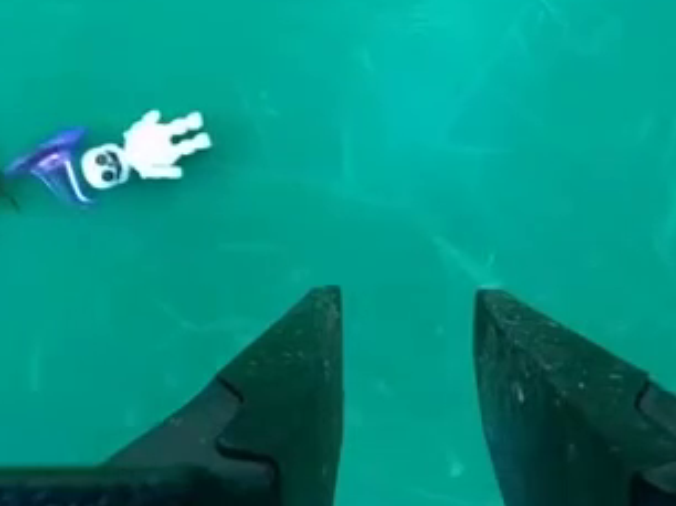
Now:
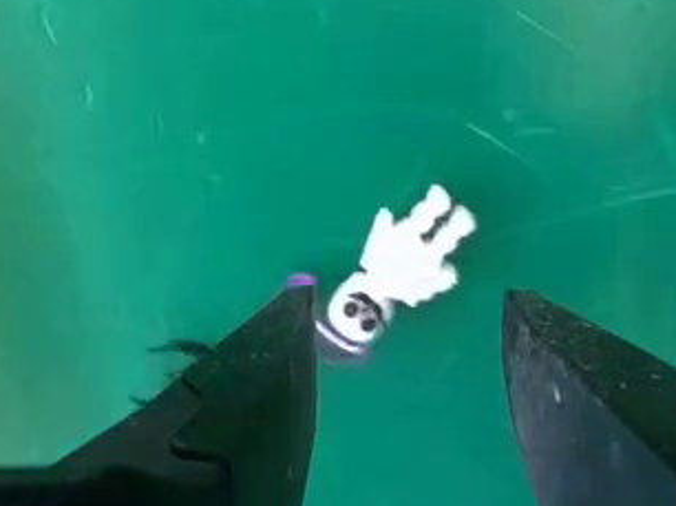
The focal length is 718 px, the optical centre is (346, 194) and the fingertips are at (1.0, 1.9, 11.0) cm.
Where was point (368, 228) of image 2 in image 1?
[138, 117]
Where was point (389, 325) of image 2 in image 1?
[122, 183]
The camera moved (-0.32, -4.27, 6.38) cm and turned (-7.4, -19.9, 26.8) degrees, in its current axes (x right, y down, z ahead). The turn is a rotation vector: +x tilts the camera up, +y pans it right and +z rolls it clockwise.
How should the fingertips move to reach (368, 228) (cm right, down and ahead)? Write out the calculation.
Match in image 1: (138, 117)
Lens distortion: small
Without the rotation = (138, 117) rotated by (7.4, 19.9, -26.8) degrees = (350, 73)
Parallax in y = 73 − 228 = -155 px
Pixels from centre = 73 − 194 = -121 px
Depth = (focal length × move down − pixels from centre × move ahead) / parallax = (718 × (-4.27) − (-121) × 6.38) / (-155) = (-3065.86 − (-771.98)) / (-155) = -2293.88 / (-155) = 14.8 cm
Right of the camera = (x − centre x) × depth / focal length = (368 − 346) × 14.8 / 718 = 0.5 cm
Down from the camera = (y − centre y) × depth / focal length = (228 − 194) × 14.8 / 718 = 0.7 cm
Offset = (right, down, depth) − fingertips = (0.5, 0.7, 14.8) − (1.0, 1.9, 11.0) = (-0.5, -1.2, 3.8) cm
Between the fingers? no
